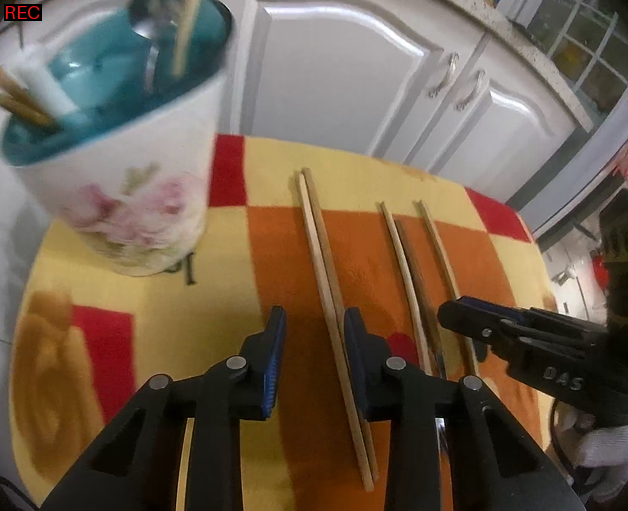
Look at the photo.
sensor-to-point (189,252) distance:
15.7 cm
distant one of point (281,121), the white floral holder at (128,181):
point (281,121)
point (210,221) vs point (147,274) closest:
point (147,274)
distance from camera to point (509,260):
24.5 cm
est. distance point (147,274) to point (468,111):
59.0 cm
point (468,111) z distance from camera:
40.5 cm
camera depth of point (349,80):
36.8 cm
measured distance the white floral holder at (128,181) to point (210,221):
10.2 cm
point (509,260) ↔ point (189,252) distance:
32.9 cm
